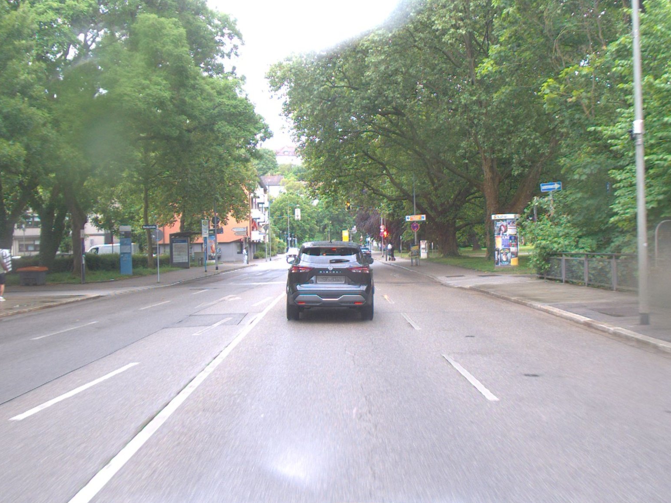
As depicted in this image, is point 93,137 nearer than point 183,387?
No

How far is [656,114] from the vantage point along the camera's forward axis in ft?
58.5

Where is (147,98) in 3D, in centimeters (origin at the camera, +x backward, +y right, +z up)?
(-2851, -763, 593)

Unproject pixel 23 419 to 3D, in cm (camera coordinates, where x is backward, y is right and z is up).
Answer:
(-641, -284, -145)

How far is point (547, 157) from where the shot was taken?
41963mm

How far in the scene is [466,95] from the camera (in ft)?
113

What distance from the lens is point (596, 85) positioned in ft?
86.2

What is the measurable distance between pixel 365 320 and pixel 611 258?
12.5 m

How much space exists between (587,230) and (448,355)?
17.1m

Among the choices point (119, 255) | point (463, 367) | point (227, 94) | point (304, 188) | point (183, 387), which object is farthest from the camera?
point (304, 188)

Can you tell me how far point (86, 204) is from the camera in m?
40.9

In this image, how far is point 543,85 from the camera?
849 inches

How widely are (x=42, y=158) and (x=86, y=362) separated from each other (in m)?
18.7

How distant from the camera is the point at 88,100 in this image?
2989 cm

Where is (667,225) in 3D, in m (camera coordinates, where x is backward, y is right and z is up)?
(-17.64, 8.43, 0.64)

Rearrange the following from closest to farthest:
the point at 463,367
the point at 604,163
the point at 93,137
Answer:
the point at 463,367, the point at 604,163, the point at 93,137

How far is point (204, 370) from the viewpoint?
28.3 ft

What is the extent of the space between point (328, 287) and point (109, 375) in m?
5.68

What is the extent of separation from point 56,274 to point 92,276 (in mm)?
2404

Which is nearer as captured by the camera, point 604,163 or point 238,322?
point 238,322

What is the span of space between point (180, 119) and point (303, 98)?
844 centimetres

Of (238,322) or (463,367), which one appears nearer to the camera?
(463,367)

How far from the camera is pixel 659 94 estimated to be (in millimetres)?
16366
